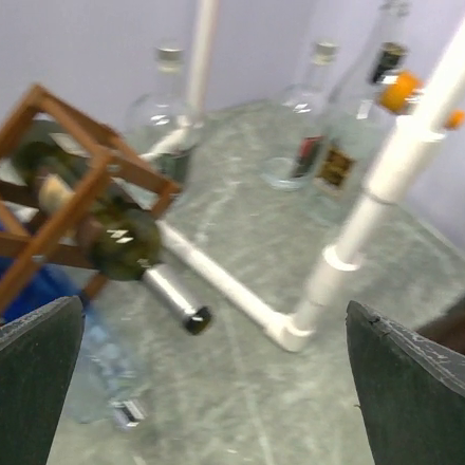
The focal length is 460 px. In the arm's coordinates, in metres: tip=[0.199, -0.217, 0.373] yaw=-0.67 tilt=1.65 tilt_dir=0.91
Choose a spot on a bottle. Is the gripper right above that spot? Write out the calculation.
Bottle: at (116, 233)
Where the gripper would land: below the picture
Error right in the picture ~ -0.063 m
Error up in the picture ~ 0.212 m
Picture right, in the arm's axes = (cos(yaw), sin(yaw)) = (cos(-0.67), sin(-0.67)) = (0.784, -0.621)
Picture up, in the arm's axes = (-sin(yaw), cos(yaw)) = (0.621, 0.784)
Move = error right * picture right + error up * picture up = -0.063 * (0.784, -0.621) + 0.212 * (0.621, 0.784) = (0.082, 0.205) m
Goal = tip + move = (0.199, -0.217) + (0.082, 0.205) = (0.281, -0.012) m
Length of the move = sqrt(0.082**2 + 0.205**2) = 0.221 m
Lined up (within 0.02 m)? 0.221 >= 0.02, so no
